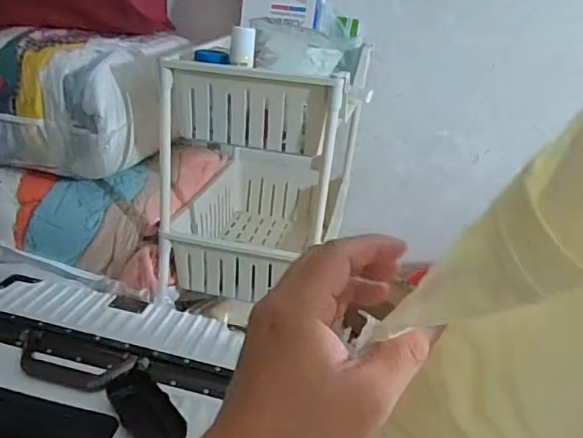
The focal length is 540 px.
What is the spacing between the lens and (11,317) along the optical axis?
0.728 metres

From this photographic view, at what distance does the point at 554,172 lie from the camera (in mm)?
189

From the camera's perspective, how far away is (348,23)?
1035 mm

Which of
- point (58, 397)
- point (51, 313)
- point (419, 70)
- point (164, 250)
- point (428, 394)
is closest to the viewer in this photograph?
point (428, 394)

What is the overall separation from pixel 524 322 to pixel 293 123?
0.566 meters

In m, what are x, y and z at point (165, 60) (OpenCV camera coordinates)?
(-0.182, -0.228, 0.768)

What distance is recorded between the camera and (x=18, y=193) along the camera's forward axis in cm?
93.4

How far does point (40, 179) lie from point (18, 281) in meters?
0.203

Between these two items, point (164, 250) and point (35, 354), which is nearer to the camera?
point (35, 354)

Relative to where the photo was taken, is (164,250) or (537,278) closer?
(537,278)

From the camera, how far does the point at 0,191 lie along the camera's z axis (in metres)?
0.934

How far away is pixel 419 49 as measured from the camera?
42.72 inches

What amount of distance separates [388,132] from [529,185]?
38.40 inches

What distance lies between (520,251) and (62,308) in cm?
71.5

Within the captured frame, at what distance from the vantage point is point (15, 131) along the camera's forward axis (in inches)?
33.60

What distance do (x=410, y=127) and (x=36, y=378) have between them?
846 millimetres

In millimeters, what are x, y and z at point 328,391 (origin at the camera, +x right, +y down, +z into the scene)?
(15, 71, 225)

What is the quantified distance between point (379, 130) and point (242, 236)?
36.5cm

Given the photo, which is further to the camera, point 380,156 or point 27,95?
point 380,156

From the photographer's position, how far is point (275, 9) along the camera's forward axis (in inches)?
39.46

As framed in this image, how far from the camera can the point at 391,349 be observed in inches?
9.51

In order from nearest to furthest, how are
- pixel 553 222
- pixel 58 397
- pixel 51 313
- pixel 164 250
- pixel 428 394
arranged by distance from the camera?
1. pixel 553 222
2. pixel 428 394
3. pixel 58 397
4. pixel 51 313
5. pixel 164 250

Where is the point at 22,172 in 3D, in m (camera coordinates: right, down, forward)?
(-0.474, -0.083, 0.923)
